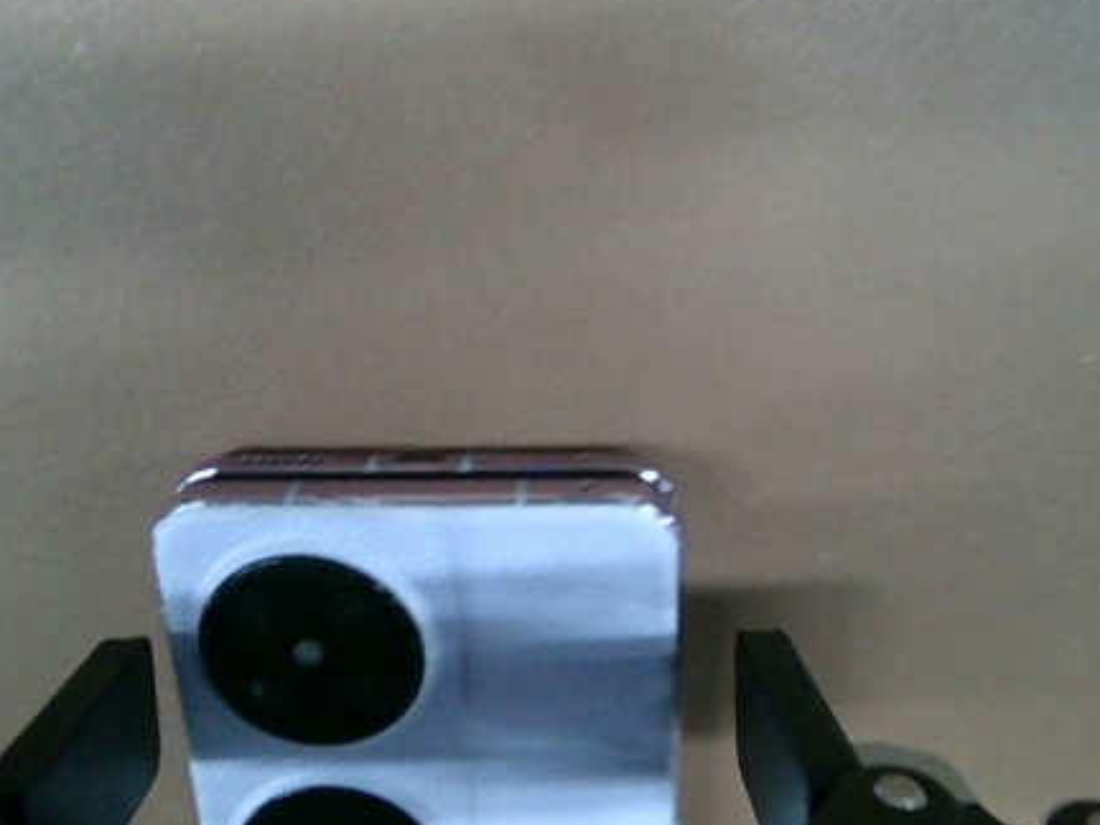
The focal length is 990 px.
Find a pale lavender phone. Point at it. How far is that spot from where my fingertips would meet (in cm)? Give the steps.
Where the fingertips would meet: pixel (448, 650), depth ≈ 16.4 cm
Pale lavender phone: pixel (418, 658), depth ≈ 13.5 cm
Forward = object depth − fingertip depth = 13.5 − 16.4 = -2.9 cm
Right of the fingertips ≈ -0.2 cm
Down from the fingertips ≈ -0.9 cm
Distance = √(forward² + right² + down²) = √((-2.9)² + (-0.2)² + (-0.9)²) = 3.0 cm
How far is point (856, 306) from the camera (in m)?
0.138
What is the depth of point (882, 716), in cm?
15.8
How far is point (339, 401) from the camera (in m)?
0.148
